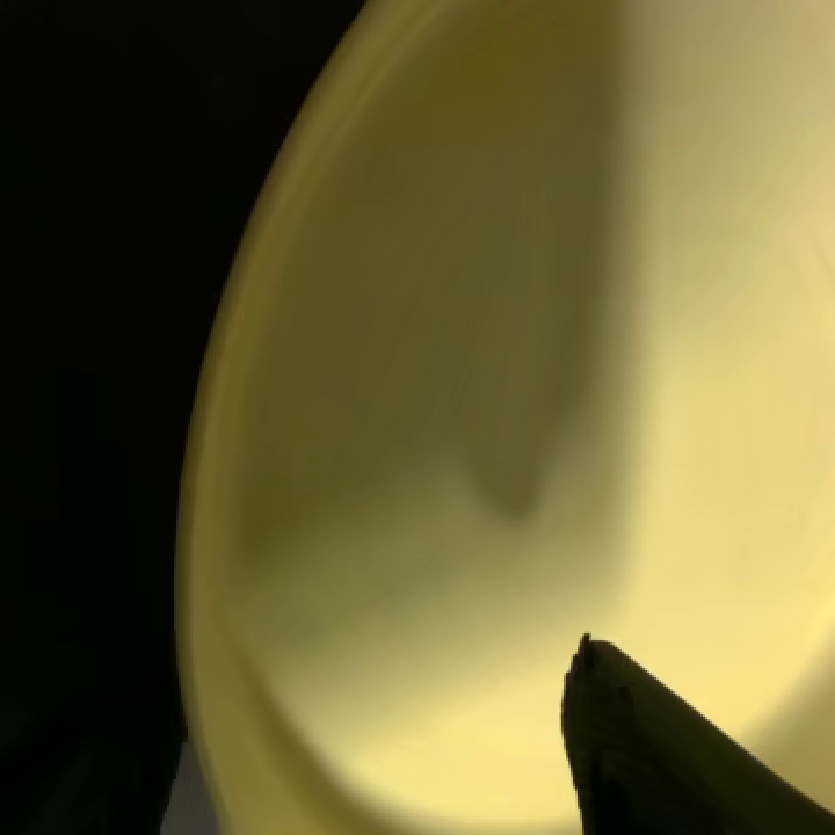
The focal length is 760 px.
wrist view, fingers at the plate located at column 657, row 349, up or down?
Up, in the camera frame.

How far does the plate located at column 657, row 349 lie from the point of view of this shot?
About 11.7 centimetres from the camera.

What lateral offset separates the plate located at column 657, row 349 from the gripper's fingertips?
Roughly 4.7 centimetres right for the plate located at column 657, row 349.

